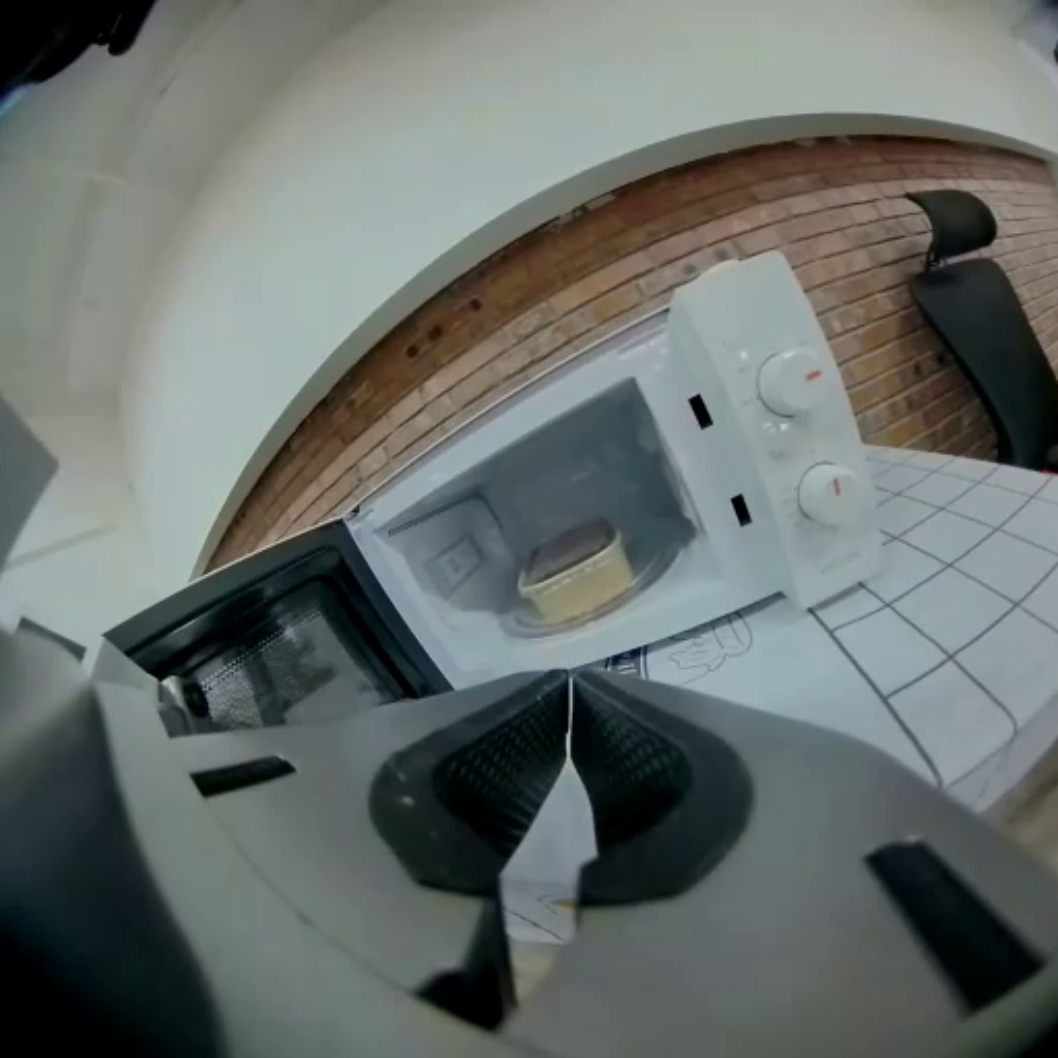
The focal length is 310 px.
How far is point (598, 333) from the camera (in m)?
0.601
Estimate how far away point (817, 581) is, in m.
0.190
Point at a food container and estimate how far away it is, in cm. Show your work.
Location: (575, 573)
Edges: (526, 600), (624, 551)
Span in the image = sqrt((624 - 526)^2 + (600 - 551)^2) = 110 px
True span ≈ 10.8 cm
Distance = focal length * true span / span in the image = 310 * 10.8 / 110 = 30.4 cm
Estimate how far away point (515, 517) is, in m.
0.543
